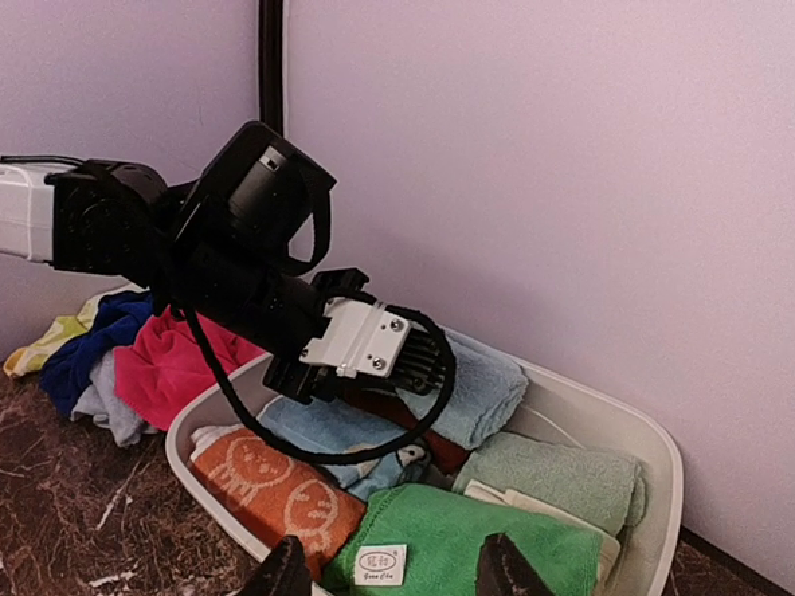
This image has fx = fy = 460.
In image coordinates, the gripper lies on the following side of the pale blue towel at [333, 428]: right.
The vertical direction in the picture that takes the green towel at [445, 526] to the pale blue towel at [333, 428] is up.
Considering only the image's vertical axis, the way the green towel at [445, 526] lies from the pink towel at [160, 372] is down.
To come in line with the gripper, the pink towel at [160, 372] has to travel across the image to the right.
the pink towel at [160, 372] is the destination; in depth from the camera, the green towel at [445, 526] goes farther
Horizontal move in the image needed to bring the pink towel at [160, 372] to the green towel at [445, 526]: right.
